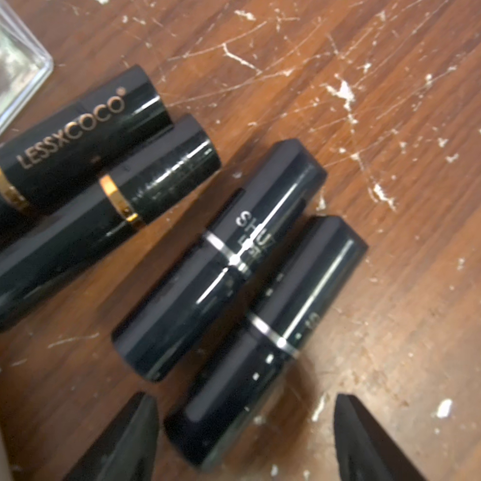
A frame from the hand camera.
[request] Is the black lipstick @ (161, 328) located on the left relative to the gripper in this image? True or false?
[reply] true
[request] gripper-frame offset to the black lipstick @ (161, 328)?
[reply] left: 2.2 cm; up: 2.1 cm; forward: 0.5 cm
